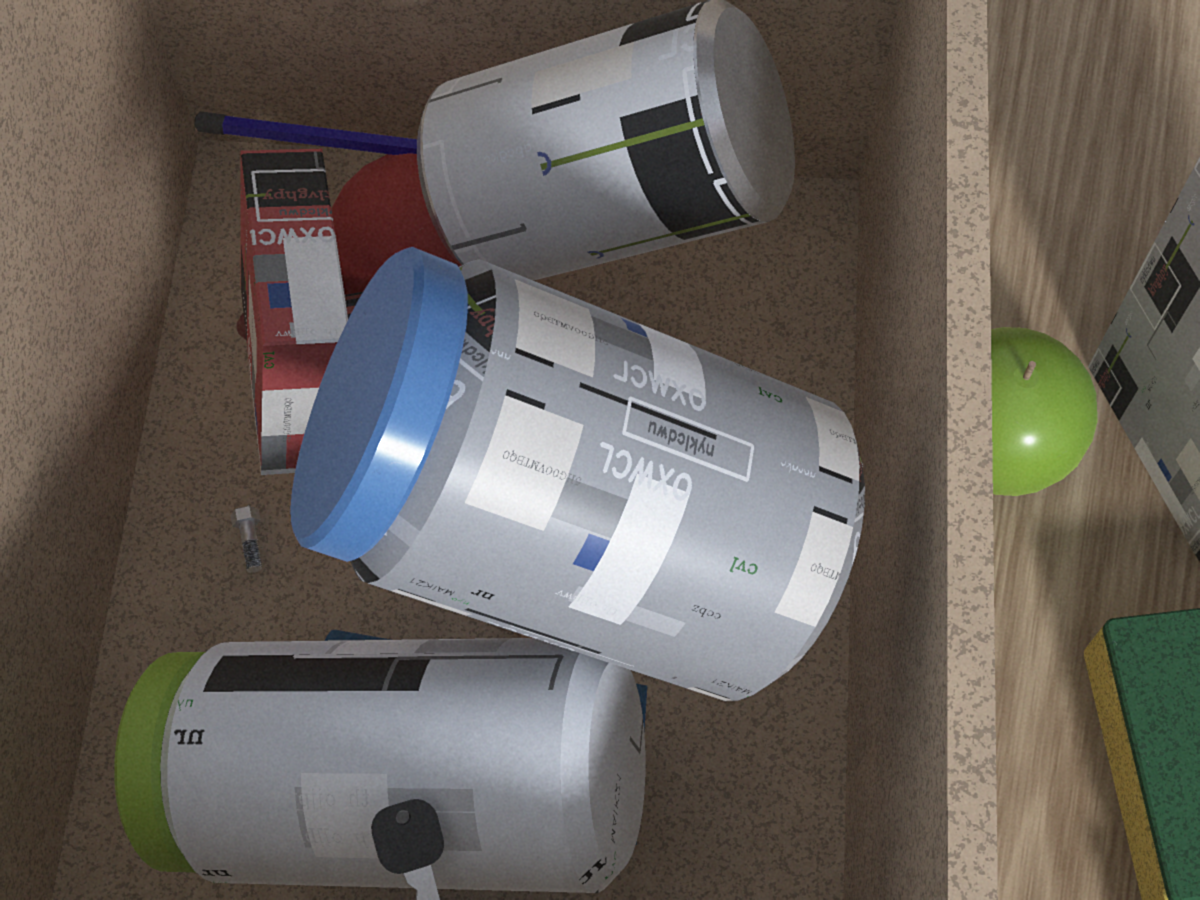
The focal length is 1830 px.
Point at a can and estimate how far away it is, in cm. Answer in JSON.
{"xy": [610, 145], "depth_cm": 58.1}
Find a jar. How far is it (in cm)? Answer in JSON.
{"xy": [372, 740], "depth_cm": 50.7}
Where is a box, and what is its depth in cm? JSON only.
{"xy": [287, 293], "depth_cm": 58.4}
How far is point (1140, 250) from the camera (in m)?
0.751
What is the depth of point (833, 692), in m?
0.673
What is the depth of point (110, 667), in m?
0.678
